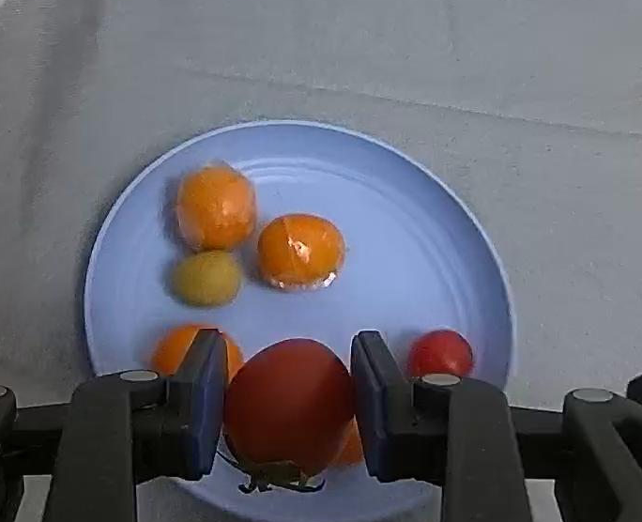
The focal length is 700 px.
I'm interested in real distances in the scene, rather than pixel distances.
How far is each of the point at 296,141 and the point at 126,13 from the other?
13.7 cm

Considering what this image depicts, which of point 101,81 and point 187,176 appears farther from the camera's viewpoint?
point 101,81

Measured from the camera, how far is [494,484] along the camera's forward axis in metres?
0.077

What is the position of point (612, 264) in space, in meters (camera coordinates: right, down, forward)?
(0.174, 0.005, 0.392)

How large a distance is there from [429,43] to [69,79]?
0.766 feet

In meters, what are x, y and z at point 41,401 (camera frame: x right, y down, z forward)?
(-0.110, 0.058, 0.260)

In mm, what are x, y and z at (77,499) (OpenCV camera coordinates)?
(-27, 27, 71)

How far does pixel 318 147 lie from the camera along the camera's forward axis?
1.166ft

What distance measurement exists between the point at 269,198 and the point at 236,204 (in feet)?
0.121

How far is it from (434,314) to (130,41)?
0.226 meters

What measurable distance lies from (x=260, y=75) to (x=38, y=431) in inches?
12.90

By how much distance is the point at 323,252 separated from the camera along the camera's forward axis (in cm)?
31.7

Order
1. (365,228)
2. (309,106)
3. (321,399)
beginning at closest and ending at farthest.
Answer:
1. (321,399)
2. (365,228)
3. (309,106)

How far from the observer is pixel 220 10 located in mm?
410

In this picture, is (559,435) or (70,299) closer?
(559,435)

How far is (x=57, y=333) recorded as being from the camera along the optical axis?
277 mm

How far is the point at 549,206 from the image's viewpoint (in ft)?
1.315

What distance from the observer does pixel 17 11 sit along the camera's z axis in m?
0.265

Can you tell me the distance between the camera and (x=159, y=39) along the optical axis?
385 mm

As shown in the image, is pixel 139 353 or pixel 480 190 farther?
pixel 480 190

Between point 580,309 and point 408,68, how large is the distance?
0.597 feet

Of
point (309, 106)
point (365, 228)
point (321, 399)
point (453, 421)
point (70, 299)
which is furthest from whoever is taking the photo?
point (309, 106)

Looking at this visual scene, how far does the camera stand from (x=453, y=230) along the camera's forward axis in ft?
1.151
